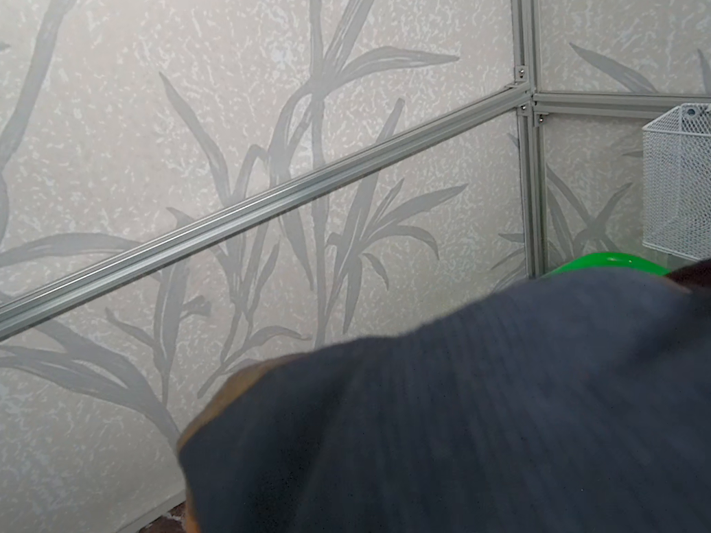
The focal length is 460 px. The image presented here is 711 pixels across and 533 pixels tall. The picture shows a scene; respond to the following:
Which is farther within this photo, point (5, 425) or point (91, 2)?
point (5, 425)

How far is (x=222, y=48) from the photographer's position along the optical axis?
599 millimetres

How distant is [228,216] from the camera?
648 millimetres

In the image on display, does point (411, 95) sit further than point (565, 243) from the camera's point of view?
No

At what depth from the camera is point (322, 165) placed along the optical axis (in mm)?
747

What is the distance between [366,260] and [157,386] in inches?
15.97

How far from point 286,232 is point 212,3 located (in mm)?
336

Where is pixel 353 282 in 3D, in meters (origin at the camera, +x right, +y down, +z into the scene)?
(-0.011, 0.024, 0.858)

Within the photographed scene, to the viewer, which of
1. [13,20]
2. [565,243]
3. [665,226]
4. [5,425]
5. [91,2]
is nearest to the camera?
[13,20]

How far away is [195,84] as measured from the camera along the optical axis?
1.957 ft

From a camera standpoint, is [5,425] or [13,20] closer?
[13,20]

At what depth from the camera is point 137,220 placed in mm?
611

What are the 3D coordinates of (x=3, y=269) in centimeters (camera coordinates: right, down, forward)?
(-45.0, 0.5, 53.8)

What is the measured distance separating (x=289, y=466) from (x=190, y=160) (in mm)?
611

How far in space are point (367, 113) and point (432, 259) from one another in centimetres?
31.9

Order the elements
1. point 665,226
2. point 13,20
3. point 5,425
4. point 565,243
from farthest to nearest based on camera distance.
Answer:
point 565,243, point 665,226, point 5,425, point 13,20

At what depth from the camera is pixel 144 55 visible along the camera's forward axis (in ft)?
1.801

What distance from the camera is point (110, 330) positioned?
0.639 meters

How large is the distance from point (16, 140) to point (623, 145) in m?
0.923

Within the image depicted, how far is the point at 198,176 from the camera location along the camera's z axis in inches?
25.17

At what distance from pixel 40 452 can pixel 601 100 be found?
1.019 meters

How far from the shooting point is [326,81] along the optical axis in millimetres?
701

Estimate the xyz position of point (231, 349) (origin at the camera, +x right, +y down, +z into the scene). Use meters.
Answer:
(-0.210, 0.127, 0.761)
